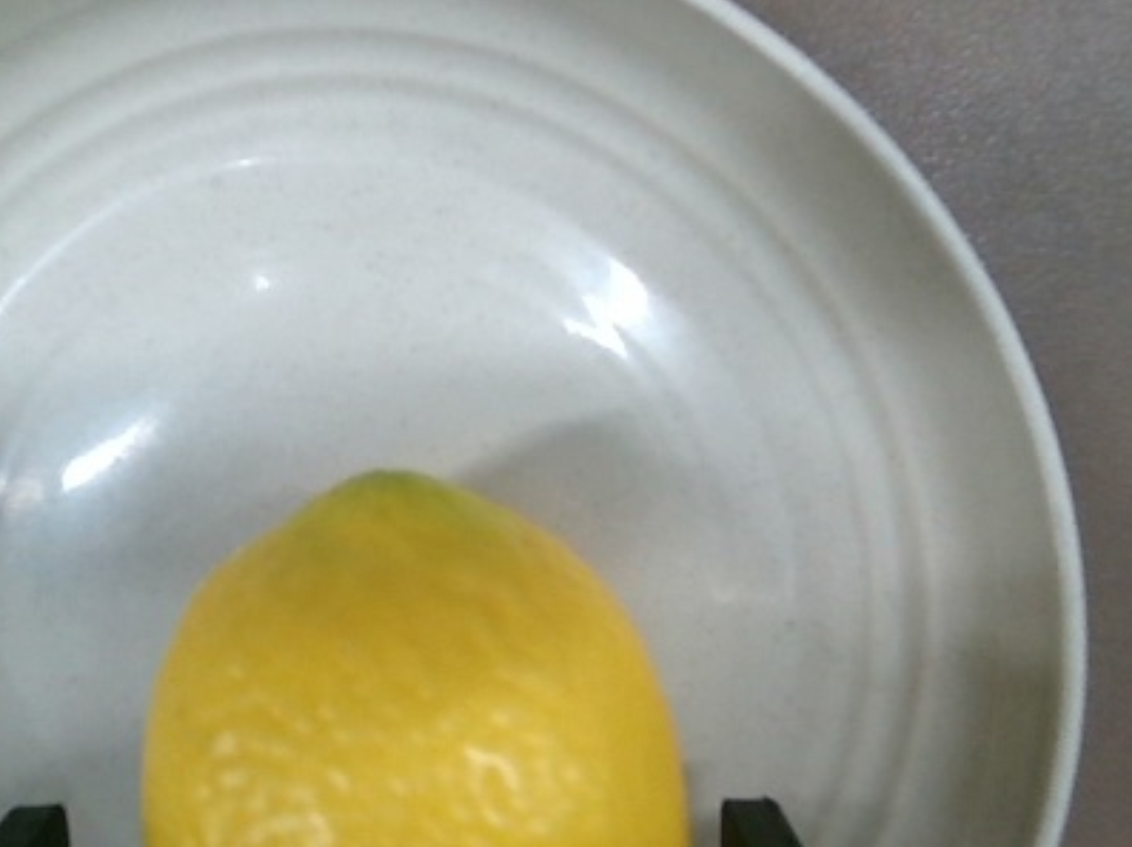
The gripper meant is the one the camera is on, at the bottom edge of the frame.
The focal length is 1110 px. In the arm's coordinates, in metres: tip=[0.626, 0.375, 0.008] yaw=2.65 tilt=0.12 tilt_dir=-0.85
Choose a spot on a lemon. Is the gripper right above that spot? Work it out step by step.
Lemon: at (417, 794)
Going straight down, the gripper lands at: (399, 817)
Offset right in the picture ≈ 0.012 m
Offset up in the picture ≈ 0.028 m
Picture right, in the arm's axes = (cos(yaw), sin(yaw)) = (cos(2.65), sin(2.65)) = (-0.882, 0.472)
Picture up, in the arm's axes = (-sin(yaw), cos(yaw)) = (-0.472, -0.882)
Move = offset right * picture right + offset up * picture up = 0.012 * (-0.882, 0.472) + 0.028 * (-0.472, -0.882) = (-0.024, -0.019) m
New position = tip + move = (0.626, 0.375) + (-0.024, -0.019) = (0.602, 0.356) m
Distance to move = sqrt((-0.024)^2 + (-0.019)^2) = 0.031 m
Lined up (within 0.02 m)? 0.031 >= 0.02, so no
